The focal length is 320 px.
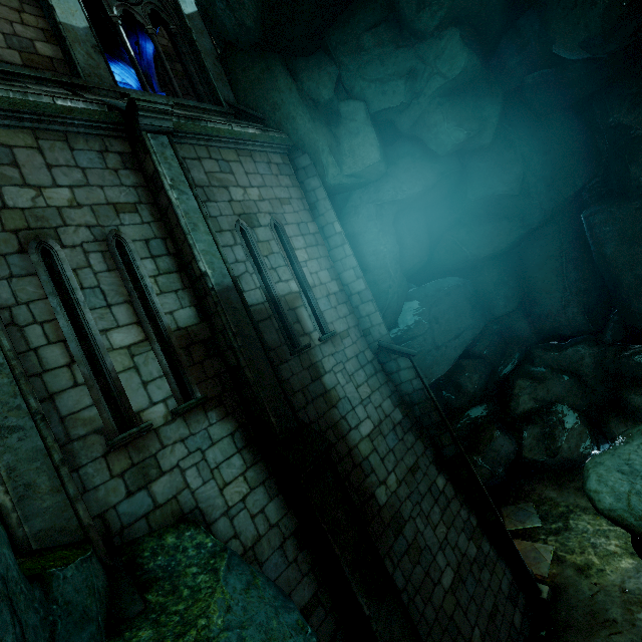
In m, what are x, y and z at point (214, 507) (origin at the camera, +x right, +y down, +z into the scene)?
(-1.65, 2.87, 4.95)

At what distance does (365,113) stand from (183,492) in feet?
29.9

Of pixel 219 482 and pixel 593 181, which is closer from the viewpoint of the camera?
pixel 219 482

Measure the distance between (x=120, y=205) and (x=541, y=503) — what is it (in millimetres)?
15409

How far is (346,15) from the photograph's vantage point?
7.72 m

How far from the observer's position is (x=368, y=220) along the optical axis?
9.50 meters

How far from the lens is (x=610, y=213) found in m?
11.0

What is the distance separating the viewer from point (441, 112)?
328 inches

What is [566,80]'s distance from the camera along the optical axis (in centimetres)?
929

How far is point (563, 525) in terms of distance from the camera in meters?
10.2

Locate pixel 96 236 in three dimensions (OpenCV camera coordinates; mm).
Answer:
(-3536, -1337, 5062)

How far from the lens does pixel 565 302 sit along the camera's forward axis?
12711mm

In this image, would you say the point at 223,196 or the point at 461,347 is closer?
the point at 223,196

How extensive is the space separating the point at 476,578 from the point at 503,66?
13.8m

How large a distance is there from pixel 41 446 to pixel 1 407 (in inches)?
23.1

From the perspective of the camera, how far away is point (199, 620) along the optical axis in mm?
3191

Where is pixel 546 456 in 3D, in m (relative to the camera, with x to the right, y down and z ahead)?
(8.87, 5.36, 12.65)

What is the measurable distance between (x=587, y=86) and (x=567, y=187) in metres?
3.05

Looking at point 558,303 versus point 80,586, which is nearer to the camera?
point 80,586

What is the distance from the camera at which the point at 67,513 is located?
140 inches

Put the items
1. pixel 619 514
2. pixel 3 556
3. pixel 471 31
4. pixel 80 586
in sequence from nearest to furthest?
pixel 3 556
pixel 80 586
pixel 619 514
pixel 471 31

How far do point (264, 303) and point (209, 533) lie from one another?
4.04 m

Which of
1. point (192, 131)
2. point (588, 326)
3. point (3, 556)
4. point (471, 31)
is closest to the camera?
point (3, 556)
